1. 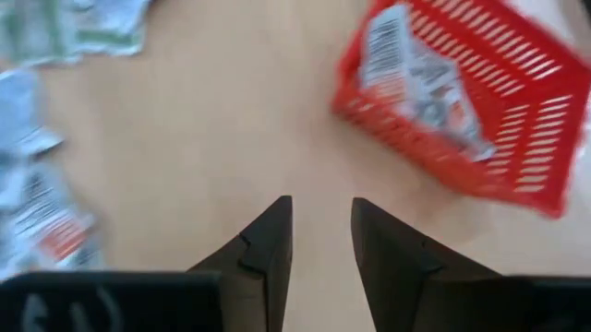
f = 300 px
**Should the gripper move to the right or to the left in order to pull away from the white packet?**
Right.

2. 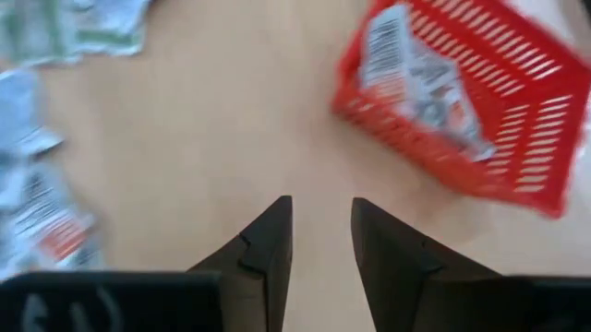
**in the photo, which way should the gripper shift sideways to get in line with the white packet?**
Left.

